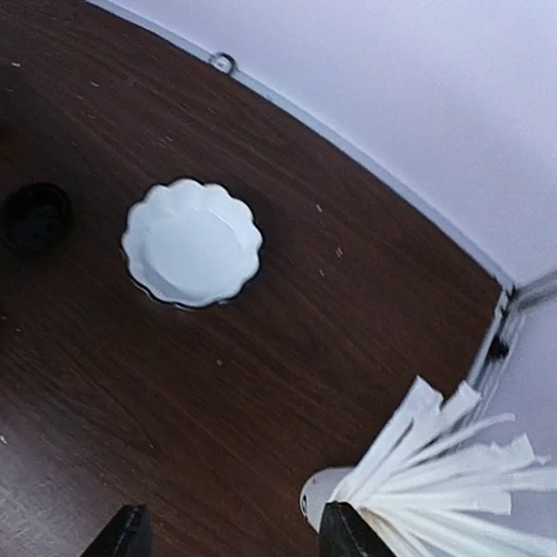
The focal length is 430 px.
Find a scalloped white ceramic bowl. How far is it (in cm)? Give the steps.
Position in the image: (193, 238)
Endpoints: (126, 230), (258, 256)
Span in the image = sqrt((258 - 126)**2 + (256 - 230)**2) = 135 px
Actual span ~ 13.3 cm
Depth = focal length * actual span / span in the image = 430 * 13.3 / 135 = 42.4 cm
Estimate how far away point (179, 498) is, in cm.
37.6
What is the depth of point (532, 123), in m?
0.345
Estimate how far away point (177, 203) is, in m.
0.444
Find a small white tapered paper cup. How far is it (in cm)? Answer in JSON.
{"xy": [318, 489], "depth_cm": 34.5}
